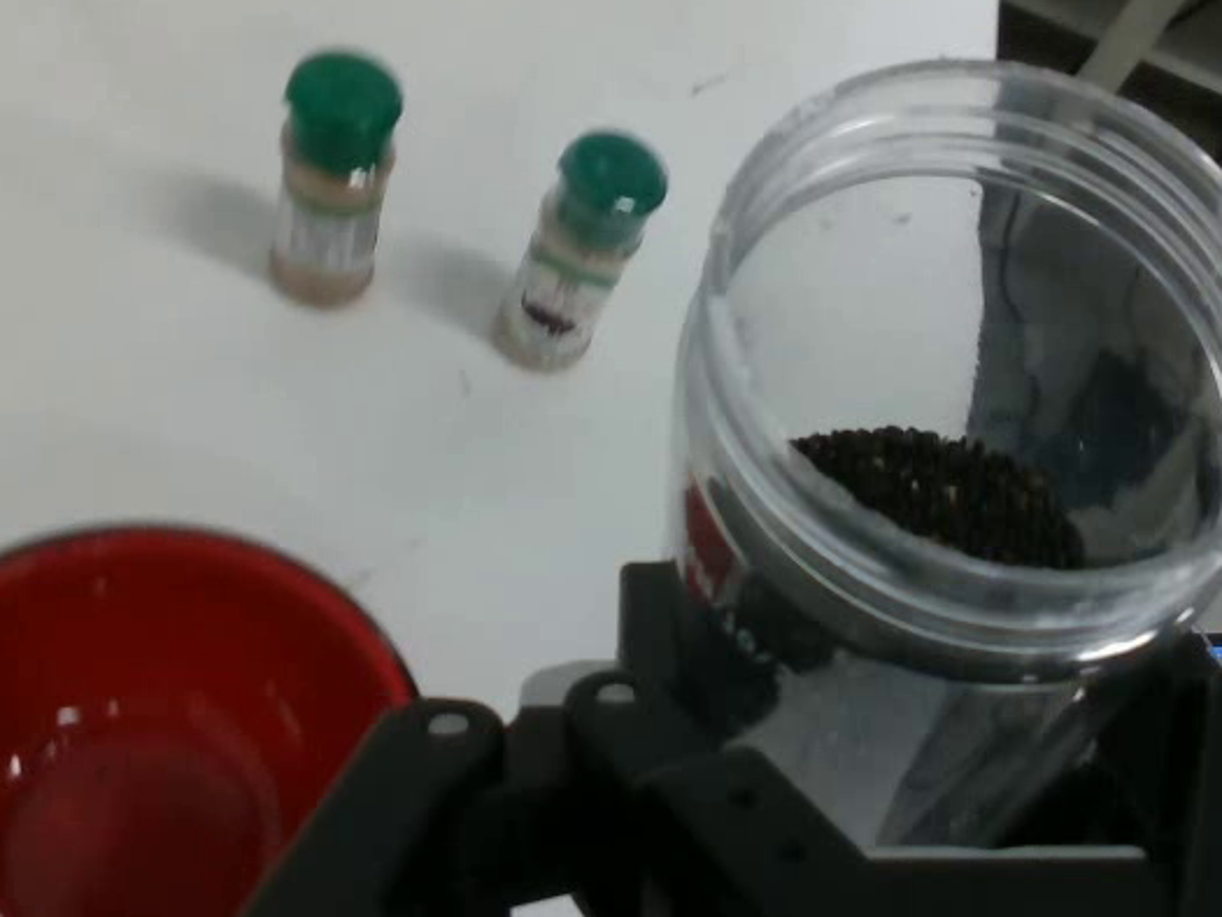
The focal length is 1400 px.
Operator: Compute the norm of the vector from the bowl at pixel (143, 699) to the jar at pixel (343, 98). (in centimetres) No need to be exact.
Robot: 20
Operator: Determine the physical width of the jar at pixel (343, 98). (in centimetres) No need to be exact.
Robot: 3
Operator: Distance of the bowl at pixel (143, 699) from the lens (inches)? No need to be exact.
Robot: 17
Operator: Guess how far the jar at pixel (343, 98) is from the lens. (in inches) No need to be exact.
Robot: 18
